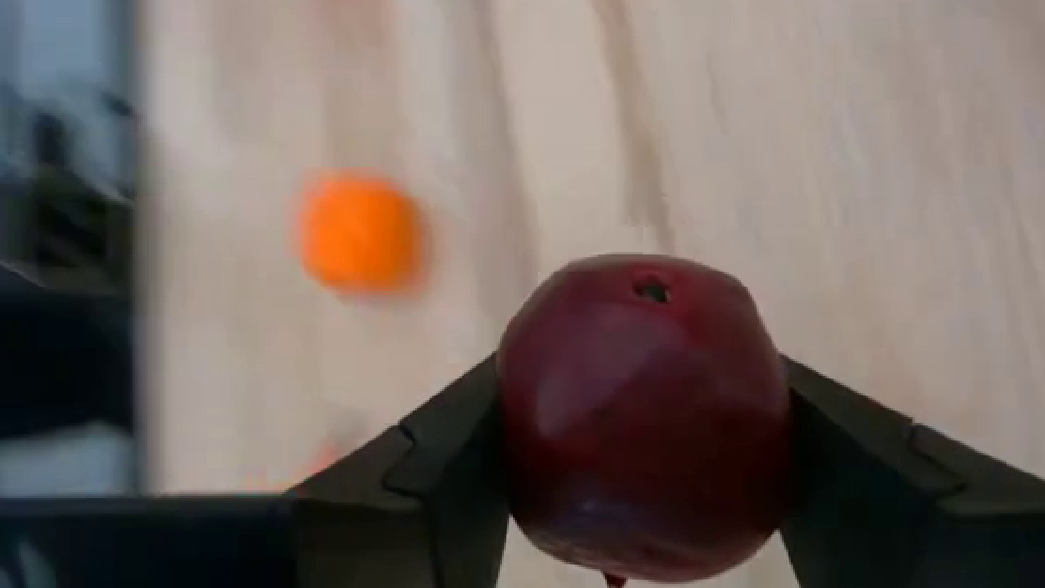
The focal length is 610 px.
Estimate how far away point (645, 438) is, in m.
0.074
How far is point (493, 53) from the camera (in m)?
0.228
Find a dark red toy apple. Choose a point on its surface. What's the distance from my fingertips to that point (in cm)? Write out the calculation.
Where the fingertips would meet: pixel (629, 371), depth ≈ 10.9 cm
Dark red toy apple: pixel (645, 395), depth ≈ 7.5 cm
Ahead = object depth - fingertip depth = 7.5 - 10.9 = -3.4 cm
Right of the fingertips ≈ -0.1 cm
Down from the fingertips ≈ -0.3 cm
Straight-line distance = sqrt(ahead^2 + right^2 + down^2) = sqrt((-3.4)^2 + (-0.1)^2 + (-0.3)^2) = 3.4 cm
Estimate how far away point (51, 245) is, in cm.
23.5
